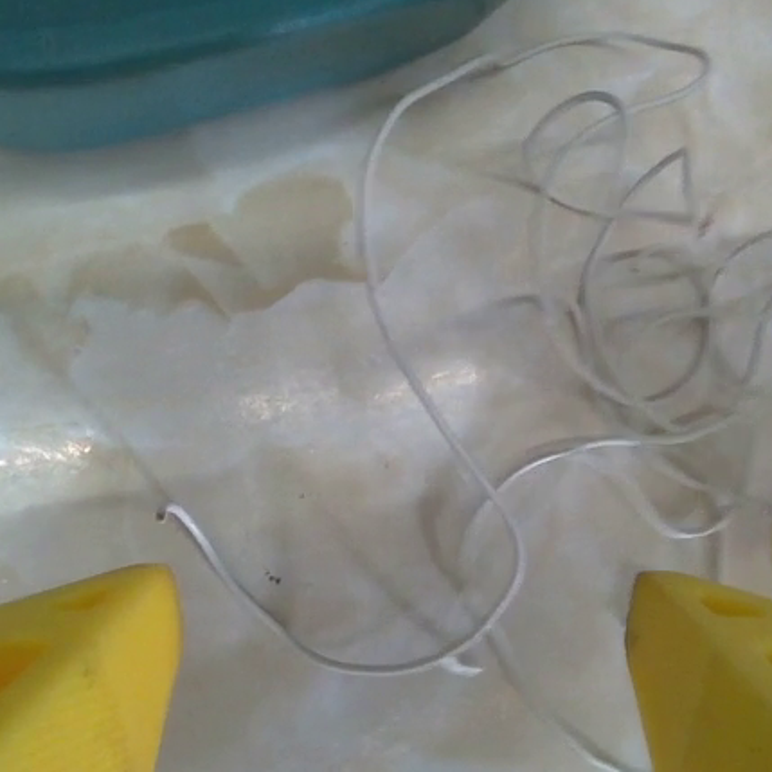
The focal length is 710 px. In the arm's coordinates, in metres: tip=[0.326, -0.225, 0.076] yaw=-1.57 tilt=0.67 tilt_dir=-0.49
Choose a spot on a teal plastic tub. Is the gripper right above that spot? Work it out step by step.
Teal plastic tub: pixel (89, 29)
Spot straight below the gripper: (305, 542)
Gap right in the image ≈ -0.042 m
Gap up in the image ≈ 0.068 m
Image right, in the arm's axes = (cos(yaw), sin(yaw)) = (cos(-1.57), sin(-1.57)) = (0.001, -1.000)
Image up, in the arm's axes = (-sin(yaw), cos(yaw)) = (1.000, 0.001)
Move = gap right · image right + gap up · image up = -0.042 · (0.001, -1.000) + 0.068 · (1.000, 0.001) = (0.068, 0.042) m
Target = tip + move = (0.326, -0.225) + (0.068, 0.042) = (0.394, -0.183) m
Length of the move = √(0.068² + 0.042²) = 0.080 m
Lined up (within 0.02 m)? 0.080 ≥ 0.02, so no
